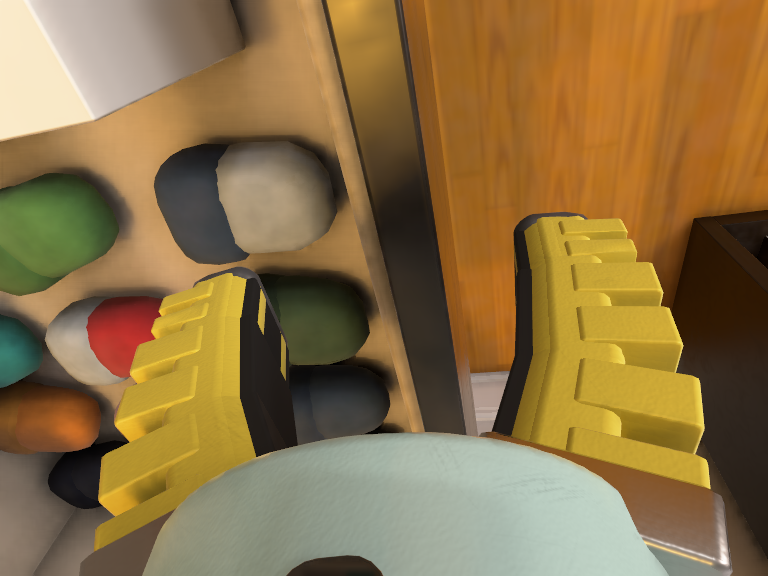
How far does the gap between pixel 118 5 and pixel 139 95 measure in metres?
0.026

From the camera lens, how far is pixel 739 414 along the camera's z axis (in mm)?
732

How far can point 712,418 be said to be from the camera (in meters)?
0.820

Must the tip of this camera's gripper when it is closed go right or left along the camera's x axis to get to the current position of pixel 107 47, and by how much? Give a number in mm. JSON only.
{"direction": "left", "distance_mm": 81}

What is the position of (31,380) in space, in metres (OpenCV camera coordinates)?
(-0.319, 0.084, 0.395)

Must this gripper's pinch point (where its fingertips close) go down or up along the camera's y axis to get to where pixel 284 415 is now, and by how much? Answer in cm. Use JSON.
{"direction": "down", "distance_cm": 2.4}

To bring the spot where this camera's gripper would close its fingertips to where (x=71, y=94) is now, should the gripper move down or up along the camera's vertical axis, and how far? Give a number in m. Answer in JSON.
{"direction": "up", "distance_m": 0.056}

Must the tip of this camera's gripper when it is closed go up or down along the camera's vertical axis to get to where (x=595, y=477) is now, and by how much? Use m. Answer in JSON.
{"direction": "down", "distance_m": 0.016}

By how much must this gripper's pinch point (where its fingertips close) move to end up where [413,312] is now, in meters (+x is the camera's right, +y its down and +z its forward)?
(0.007, 0.002, 0.015)

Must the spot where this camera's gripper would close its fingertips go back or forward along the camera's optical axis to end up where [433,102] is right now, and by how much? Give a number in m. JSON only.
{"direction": "forward", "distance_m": 0.073}

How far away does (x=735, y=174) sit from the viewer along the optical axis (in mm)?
758

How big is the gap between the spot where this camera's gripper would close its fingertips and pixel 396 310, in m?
0.016

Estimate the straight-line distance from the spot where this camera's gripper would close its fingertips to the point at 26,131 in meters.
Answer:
0.113

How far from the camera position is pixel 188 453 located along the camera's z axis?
0.070 meters

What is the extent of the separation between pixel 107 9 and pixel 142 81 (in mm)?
20

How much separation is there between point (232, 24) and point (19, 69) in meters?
0.113

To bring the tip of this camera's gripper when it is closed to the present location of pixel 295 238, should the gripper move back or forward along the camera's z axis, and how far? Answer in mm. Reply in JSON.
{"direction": "forward", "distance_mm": 111}

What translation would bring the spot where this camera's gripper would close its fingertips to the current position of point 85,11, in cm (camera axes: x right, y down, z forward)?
(-8.3, -8.0, 0.0)

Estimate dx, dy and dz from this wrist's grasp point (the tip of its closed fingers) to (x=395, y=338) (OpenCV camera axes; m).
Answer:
(0.002, 0.013, 0.035)

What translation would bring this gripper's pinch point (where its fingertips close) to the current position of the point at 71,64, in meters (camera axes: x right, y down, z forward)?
(-0.082, -0.063, -0.006)
